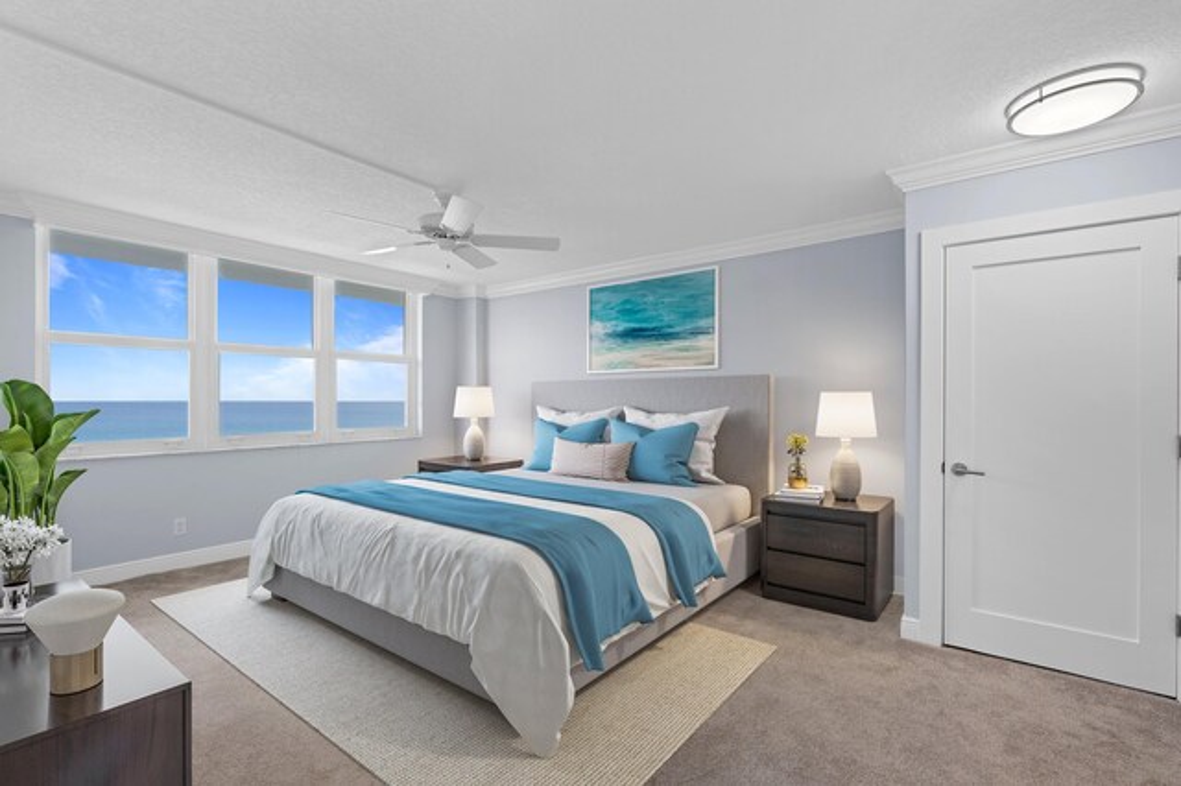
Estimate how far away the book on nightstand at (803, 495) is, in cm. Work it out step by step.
Edges: (774, 492), (826, 495)
Real span ≈ 33.3 cm
Span in the image = sqrt((826 - 774)^2 + (495 - 492)^2) = 52 px
Focal length ≈ 560 px
Depth = focal length * real span / span in the image = 560 * 33.3 / 52 = 358.6 cm
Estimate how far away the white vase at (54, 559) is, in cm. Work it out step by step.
Edges: (63, 538), (63, 582)
Real span ≈ 16.8 cm
Span in the image = 582 - 538 = 44 px
Depth = focal length * real span / span in the image = 560 * 16.8 / 44 = 213.8 cm
